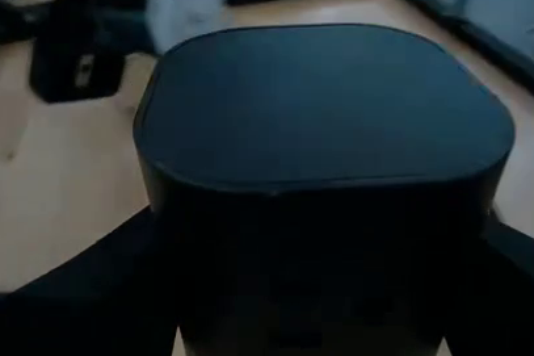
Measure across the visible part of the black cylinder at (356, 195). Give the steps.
Real size ≈ 5.3 cm
Opposite edges: (150, 197), (493, 195)
Size in the image = √((493 − 150)² + (197 − 195)²) = 343 px
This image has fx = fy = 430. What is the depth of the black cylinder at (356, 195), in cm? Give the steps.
Distance from the camera = focal length × real size / size in the image = 430 × 5.3 / 343 = 6.6 cm
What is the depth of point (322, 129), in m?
0.067
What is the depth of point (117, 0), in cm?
25.6
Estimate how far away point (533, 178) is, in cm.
32.4
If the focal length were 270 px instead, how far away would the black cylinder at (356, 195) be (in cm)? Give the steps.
Distance from the camera = focal length × real size / size in the image = 270 × 5.3 / 343 = 4.2 cm
